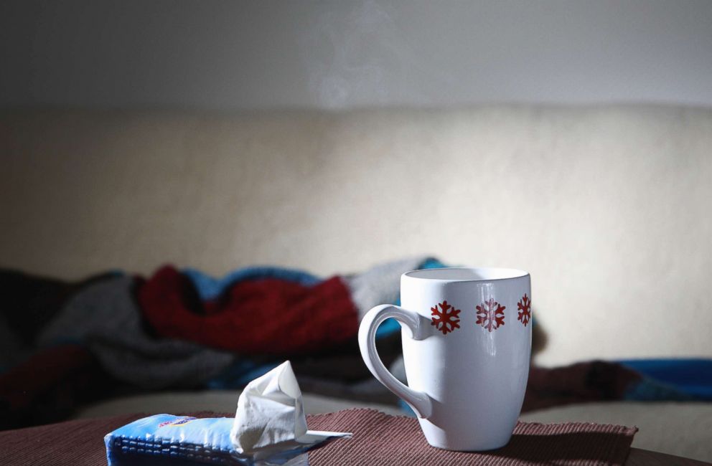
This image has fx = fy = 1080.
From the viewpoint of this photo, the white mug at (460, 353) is 70.4 cm away.
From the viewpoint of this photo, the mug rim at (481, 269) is 77.4 cm away.
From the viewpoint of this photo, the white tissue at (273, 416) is 62.9 cm away.
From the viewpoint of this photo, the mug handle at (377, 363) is 70.7 cm away.
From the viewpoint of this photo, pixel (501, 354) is 71.0 cm away.
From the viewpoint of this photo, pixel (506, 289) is 70.5 cm away.
